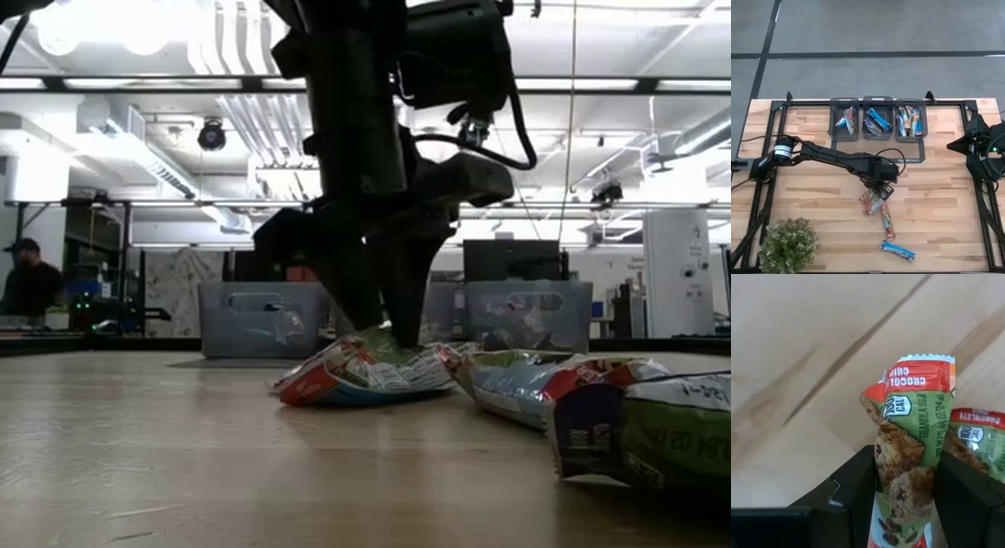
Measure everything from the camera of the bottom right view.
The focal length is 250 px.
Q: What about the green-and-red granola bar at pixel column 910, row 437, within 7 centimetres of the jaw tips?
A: Yep.
